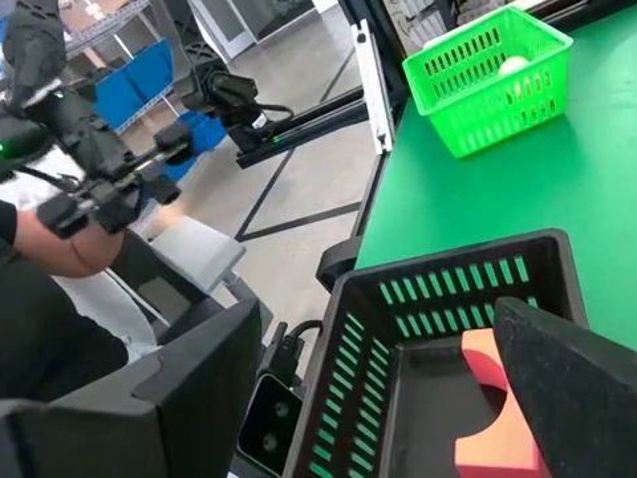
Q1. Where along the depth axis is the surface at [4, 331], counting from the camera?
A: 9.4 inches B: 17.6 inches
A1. B

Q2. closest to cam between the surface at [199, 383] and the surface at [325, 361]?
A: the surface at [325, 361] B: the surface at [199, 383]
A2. B

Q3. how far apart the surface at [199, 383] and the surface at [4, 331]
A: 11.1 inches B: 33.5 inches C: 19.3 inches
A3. C

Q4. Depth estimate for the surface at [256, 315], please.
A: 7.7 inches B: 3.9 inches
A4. B

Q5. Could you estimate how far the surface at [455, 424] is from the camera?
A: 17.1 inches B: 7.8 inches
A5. B

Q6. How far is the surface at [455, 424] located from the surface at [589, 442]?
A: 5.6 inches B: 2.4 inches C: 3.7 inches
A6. A

